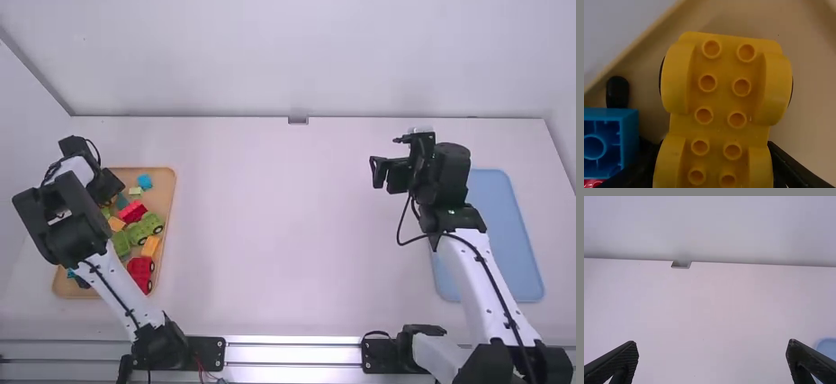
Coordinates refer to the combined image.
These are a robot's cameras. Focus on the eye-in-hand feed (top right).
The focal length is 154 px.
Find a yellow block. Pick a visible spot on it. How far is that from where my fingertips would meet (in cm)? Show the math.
Where the fingertips would meet: at (714, 150), depth ≈ 9.5 cm
Yellow block: at (720, 103), depth ≈ 7.2 cm
Ahead = object depth - fingertip depth = 7.2 - 9.5 = -2.3 cm
Right of the fingertips ≈ 0.3 cm
Down from the fingertips ≈ -3.1 cm
Straight-line distance = sqrt(ahead^2 + right^2 + down^2) = sqrt((-2.3)^2 + 0.3^2 + (-3.1)^2) = 3.9 cm
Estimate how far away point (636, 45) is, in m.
0.095
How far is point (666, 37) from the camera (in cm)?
9.3
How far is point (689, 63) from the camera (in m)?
0.064
